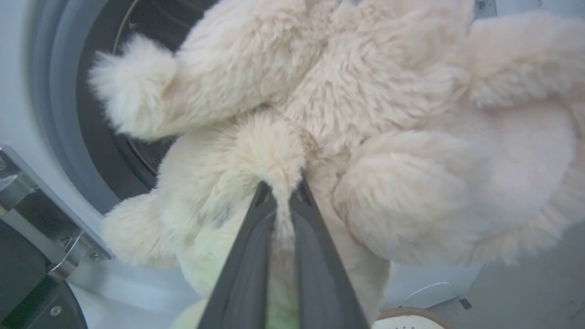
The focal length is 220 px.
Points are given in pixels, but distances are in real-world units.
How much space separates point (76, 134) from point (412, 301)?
517mm

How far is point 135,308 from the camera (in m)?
0.257

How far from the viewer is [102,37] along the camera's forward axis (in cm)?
15.2

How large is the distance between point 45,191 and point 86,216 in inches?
1.55

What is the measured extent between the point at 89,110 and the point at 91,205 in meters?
0.091

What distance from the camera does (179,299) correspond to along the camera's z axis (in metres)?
0.278

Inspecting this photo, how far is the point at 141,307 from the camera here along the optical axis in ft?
0.853

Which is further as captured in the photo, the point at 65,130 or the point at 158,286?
the point at 158,286

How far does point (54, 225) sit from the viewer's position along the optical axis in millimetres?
194

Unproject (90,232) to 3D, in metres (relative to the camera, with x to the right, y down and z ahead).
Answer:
(-0.196, 0.072, 0.213)

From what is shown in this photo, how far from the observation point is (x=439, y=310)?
444 millimetres

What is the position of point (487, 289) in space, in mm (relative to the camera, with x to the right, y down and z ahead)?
(427, 281, 456)

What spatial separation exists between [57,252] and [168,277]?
0.117 meters

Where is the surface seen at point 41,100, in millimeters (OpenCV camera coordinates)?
(-177, -42, 150)

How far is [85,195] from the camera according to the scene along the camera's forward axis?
0.193 meters

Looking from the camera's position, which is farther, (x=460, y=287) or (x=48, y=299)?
(x=460, y=287)

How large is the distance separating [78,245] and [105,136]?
0.110 m

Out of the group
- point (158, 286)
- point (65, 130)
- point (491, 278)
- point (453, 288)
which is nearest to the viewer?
point (65, 130)

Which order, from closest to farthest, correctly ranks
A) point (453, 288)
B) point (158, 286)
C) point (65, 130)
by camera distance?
1. point (65, 130)
2. point (158, 286)
3. point (453, 288)

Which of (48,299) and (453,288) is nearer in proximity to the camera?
(48,299)

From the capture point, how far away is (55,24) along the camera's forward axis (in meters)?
0.129

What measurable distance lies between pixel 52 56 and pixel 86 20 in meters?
0.034

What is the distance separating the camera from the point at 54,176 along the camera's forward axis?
0.180m
